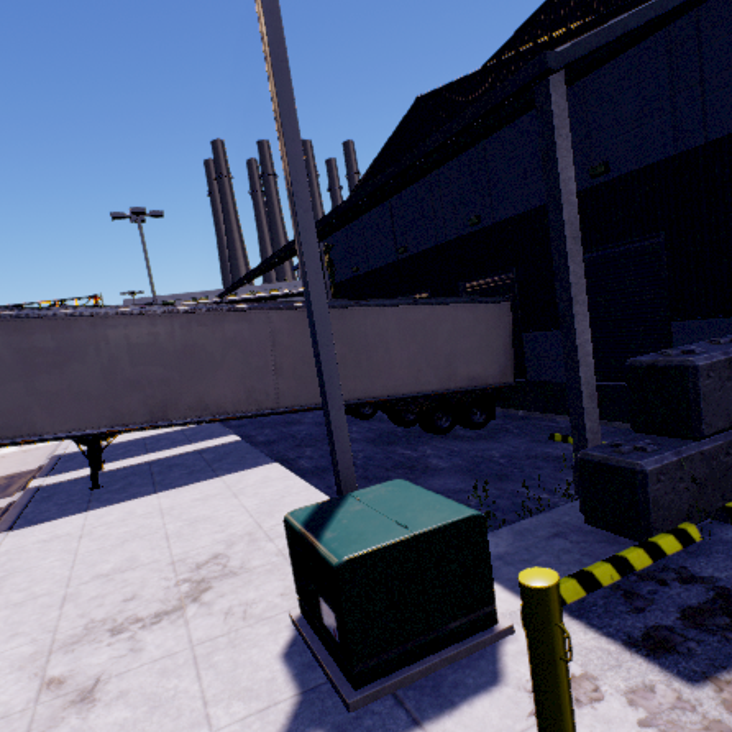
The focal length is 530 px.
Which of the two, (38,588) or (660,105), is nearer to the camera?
(38,588)

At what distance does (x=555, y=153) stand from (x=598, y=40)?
145 centimetres

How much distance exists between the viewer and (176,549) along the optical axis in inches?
289

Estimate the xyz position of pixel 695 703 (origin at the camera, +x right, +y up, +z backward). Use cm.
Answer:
(222, -227, -339)

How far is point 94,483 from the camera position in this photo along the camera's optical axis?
38.7 feet

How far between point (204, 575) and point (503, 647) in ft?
12.5

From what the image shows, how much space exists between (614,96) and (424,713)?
43.6 feet

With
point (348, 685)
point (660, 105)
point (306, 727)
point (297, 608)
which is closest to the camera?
point (306, 727)

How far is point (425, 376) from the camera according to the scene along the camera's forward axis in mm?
15090

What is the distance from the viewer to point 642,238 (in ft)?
39.4

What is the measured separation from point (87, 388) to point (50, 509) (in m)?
2.62

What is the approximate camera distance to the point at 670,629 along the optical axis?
13.7 feet

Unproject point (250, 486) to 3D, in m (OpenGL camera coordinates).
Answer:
(-2.20, -2.32, -9.98)

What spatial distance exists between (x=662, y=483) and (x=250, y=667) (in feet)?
15.4

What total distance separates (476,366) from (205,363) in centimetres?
784

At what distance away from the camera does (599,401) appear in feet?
45.6

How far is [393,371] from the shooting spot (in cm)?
1466

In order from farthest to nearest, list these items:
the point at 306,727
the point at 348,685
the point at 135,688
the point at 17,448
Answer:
the point at 17,448 → the point at 135,688 → the point at 348,685 → the point at 306,727

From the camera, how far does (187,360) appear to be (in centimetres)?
1245

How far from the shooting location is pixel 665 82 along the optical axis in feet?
36.4

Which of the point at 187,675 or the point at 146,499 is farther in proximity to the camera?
the point at 146,499

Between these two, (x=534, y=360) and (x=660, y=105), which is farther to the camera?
(x=534, y=360)

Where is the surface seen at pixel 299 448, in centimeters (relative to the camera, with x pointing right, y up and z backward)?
(-196, -249, -1554)
